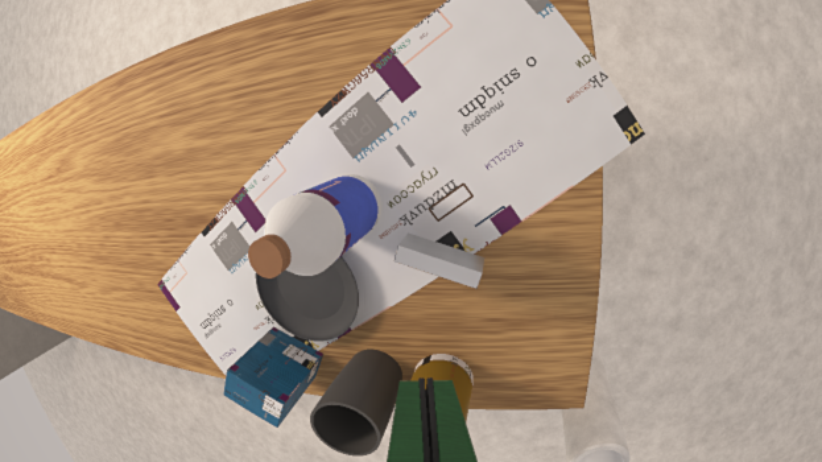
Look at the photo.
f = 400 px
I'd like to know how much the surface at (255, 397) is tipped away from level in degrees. 1
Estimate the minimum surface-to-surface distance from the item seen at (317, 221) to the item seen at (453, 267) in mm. 35
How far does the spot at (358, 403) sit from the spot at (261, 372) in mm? 131
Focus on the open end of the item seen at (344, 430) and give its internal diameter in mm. 74
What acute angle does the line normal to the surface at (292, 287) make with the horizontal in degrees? 90
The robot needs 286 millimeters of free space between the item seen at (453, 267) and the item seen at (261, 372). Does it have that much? No
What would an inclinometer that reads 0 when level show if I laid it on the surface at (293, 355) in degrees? 90
